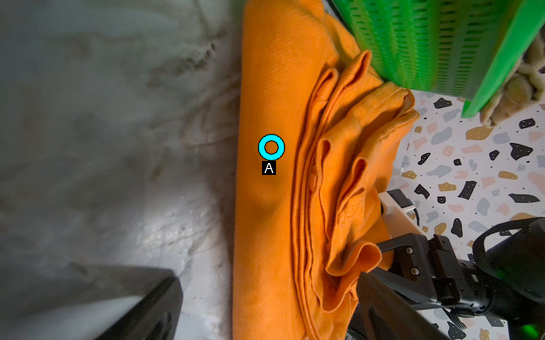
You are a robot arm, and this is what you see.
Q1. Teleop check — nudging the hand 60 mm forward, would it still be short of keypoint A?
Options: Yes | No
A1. No

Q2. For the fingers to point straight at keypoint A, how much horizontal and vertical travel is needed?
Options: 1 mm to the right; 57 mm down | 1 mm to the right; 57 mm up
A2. 1 mm to the right; 57 mm up

